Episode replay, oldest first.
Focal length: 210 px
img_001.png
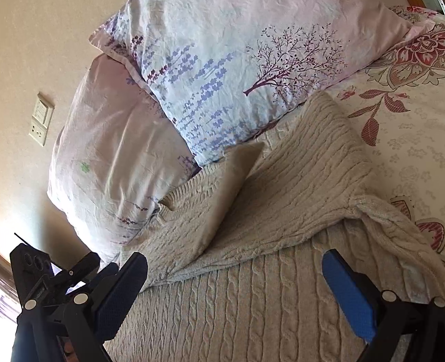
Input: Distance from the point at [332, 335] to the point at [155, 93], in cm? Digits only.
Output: 35.9
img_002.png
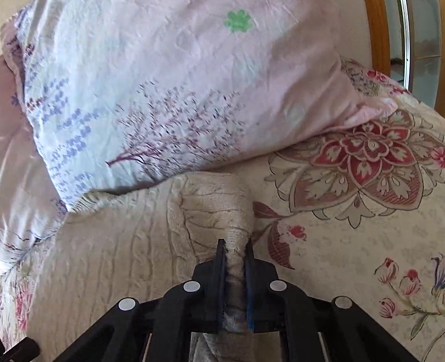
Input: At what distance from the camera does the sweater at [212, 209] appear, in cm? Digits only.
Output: 13.3
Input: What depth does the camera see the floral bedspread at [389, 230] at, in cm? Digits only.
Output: 10.8
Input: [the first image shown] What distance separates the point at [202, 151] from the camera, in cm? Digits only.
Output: 31.5
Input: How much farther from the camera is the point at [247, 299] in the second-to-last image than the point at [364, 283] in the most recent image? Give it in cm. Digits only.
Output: 3.9
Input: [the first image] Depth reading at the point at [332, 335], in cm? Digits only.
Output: 7.6
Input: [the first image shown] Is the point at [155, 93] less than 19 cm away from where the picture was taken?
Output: no
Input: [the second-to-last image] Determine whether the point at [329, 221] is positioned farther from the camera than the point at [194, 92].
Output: no
